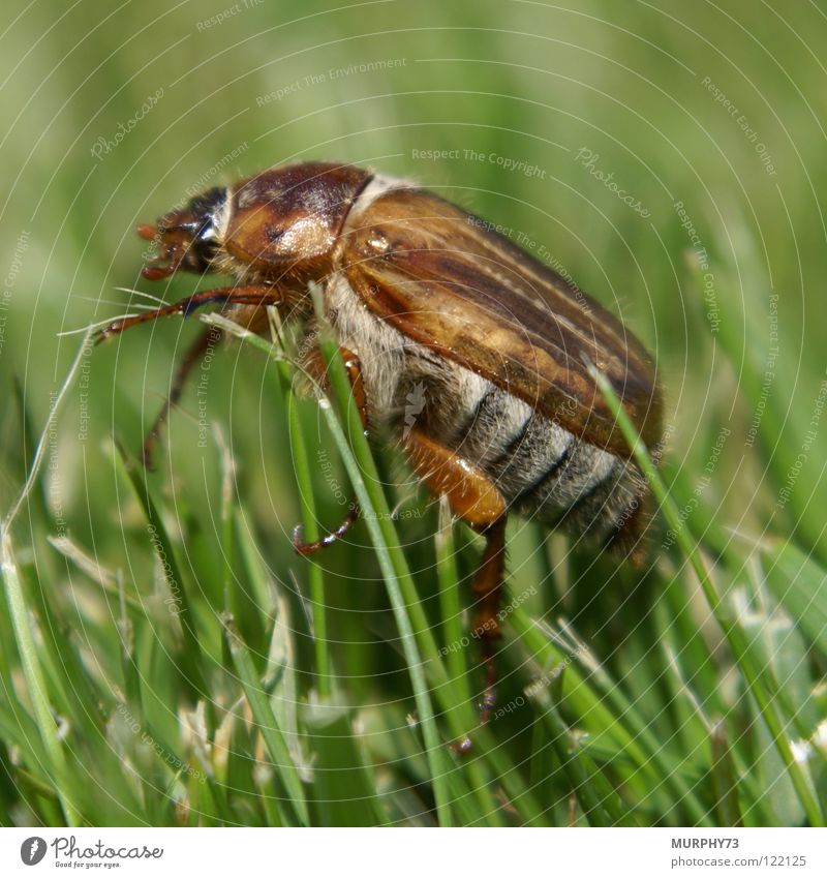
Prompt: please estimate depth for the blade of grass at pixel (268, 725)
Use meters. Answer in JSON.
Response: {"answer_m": 0.035}

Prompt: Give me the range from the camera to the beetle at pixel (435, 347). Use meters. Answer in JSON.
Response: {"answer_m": 0.042}

